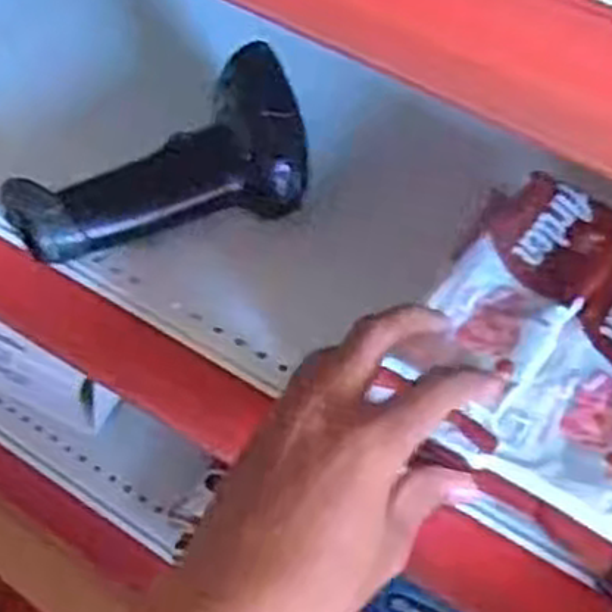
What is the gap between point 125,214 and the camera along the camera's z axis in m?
0.53

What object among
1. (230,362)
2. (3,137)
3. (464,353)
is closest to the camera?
(464,353)

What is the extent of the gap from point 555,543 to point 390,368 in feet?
0.32

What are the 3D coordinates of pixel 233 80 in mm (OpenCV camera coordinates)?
(-39, -120, 562)

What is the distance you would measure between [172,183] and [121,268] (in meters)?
0.05

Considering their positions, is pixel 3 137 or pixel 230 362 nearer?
pixel 230 362

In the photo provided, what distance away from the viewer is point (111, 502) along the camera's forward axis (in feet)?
2.28

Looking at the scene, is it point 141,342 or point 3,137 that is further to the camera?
point 3,137

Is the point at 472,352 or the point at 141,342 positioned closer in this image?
the point at 472,352

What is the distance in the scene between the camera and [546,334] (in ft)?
1.59

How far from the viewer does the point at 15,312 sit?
54.2 cm

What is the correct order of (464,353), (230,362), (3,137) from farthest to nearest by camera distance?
(3,137) > (230,362) > (464,353)

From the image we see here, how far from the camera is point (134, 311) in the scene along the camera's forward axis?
53.0 centimetres

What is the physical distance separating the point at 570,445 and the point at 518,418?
0.91 inches

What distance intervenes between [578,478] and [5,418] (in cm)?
41.3

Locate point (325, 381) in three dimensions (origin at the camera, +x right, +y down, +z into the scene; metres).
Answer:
(0.007, 0.029, 0.421)

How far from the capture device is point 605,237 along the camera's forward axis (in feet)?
1.76

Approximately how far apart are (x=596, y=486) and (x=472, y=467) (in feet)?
0.16

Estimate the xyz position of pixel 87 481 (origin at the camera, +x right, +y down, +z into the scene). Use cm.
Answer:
(-14.4, 11.6, 69.9)

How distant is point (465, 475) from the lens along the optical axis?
455 millimetres

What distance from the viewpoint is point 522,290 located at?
1.656 feet

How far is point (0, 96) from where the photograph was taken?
61.2 centimetres
